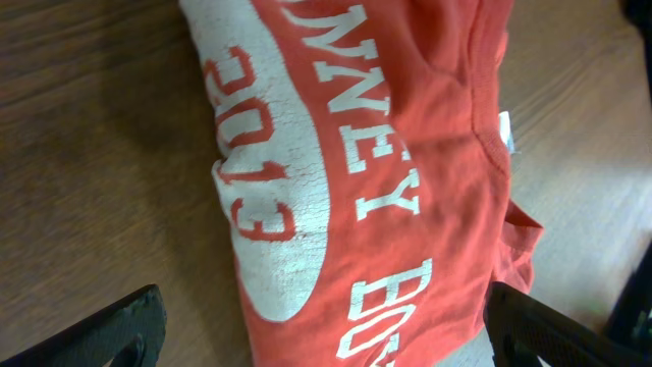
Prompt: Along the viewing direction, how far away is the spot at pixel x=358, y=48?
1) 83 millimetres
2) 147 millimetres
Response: 2

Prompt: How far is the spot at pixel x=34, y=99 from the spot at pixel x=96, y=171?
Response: 32 millimetres.

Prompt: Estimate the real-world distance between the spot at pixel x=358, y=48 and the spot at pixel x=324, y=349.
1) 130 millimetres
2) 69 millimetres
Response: 1

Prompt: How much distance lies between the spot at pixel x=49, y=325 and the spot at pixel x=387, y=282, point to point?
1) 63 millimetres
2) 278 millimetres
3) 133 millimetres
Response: 3

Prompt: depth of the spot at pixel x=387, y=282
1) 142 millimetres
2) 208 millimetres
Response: 1

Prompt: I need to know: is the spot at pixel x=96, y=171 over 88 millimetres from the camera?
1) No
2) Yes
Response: 2

